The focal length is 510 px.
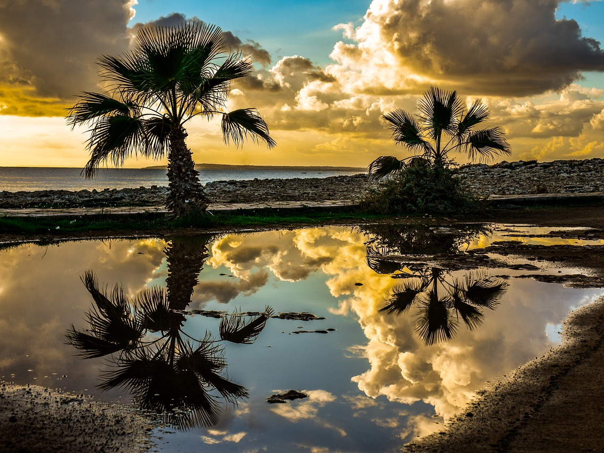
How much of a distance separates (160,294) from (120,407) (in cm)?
292

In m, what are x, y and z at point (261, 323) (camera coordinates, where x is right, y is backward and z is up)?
(-0.40, -5.01, -0.95)

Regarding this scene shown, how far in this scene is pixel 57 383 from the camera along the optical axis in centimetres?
364

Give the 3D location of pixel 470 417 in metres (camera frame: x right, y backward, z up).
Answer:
(1.03, -3.12, -1.17)

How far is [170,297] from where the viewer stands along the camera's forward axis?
6.01 m

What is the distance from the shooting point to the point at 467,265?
24.6 ft

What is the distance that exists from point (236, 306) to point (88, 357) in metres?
1.78

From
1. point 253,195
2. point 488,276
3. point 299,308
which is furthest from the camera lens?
point 253,195

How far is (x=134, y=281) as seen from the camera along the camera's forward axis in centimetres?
676

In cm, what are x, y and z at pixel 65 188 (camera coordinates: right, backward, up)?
(-2207, -4796, 352)

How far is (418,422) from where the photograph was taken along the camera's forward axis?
3.11 meters

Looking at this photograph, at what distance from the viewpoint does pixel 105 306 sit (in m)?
5.63

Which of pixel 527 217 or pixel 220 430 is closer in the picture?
pixel 220 430

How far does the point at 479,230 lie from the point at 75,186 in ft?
166

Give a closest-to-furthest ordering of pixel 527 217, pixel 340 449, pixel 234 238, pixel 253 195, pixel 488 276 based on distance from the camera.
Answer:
1. pixel 340 449
2. pixel 488 276
3. pixel 234 238
4. pixel 527 217
5. pixel 253 195

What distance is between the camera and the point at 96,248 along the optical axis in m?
9.28

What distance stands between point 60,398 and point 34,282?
3.79 m

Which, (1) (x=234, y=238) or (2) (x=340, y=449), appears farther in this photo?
(1) (x=234, y=238)

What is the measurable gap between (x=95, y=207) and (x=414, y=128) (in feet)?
31.1

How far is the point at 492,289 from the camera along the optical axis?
244 inches

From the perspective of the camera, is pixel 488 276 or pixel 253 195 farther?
pixel 253 195

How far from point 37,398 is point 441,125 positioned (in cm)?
1378

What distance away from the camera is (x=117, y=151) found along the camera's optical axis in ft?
35.7
